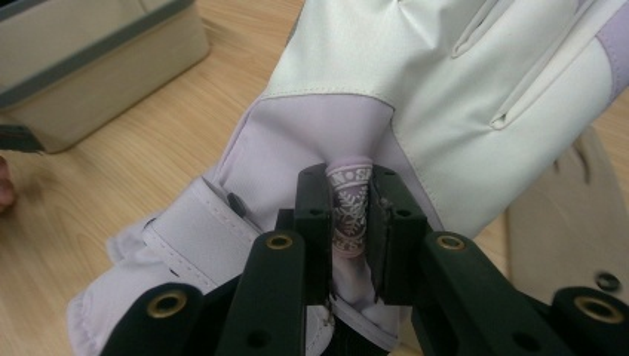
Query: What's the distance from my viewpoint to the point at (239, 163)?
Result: Estimated at 12.1 cm.
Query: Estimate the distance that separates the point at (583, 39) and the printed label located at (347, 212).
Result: Best guess: 9.4 cm.
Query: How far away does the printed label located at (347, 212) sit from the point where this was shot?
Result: Maybe 9.7 cm.
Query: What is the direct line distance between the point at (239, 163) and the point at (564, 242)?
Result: Roughly 25.0 cm.
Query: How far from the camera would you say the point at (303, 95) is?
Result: Looks like 10.5 cm.
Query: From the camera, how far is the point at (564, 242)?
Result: It's 23.8 cm away.
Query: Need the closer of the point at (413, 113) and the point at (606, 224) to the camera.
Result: That's the point at (413, 113).
